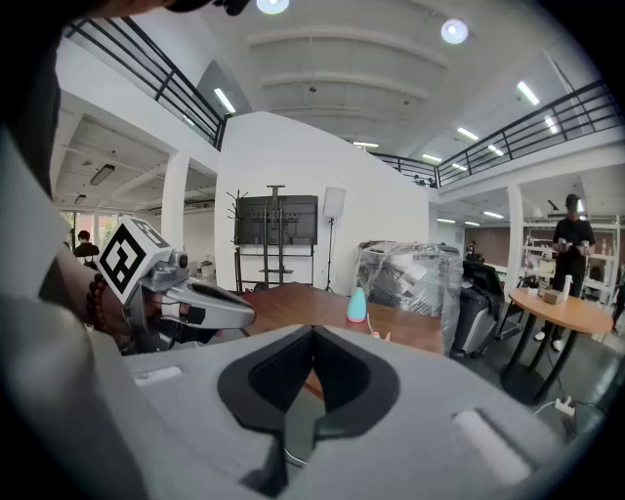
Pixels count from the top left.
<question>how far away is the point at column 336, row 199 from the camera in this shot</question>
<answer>180 cm.</answer>
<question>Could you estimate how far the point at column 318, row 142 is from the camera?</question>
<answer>203 cm.</answer>
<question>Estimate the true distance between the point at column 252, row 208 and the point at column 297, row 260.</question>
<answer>94 cm.</answer>
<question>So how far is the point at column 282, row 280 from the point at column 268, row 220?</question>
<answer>81 cm.</answer>
